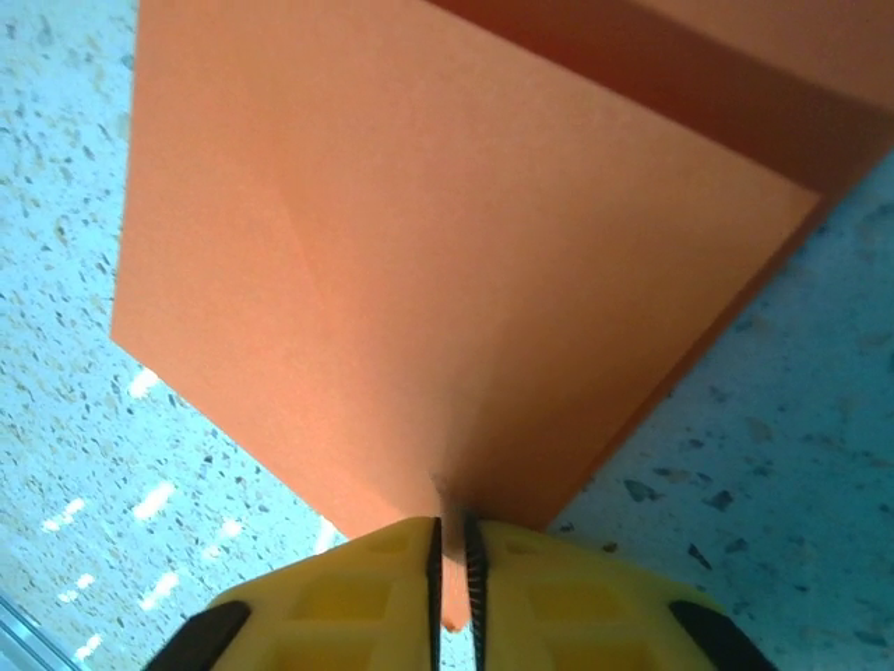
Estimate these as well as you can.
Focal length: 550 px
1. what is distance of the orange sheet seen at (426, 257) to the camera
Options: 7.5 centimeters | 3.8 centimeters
7.5 centimeters
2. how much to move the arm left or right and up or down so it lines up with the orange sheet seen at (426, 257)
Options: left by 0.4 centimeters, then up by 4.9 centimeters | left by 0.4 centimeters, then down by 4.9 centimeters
left by 0.4 centimeters, then up by 4.9 centimeters
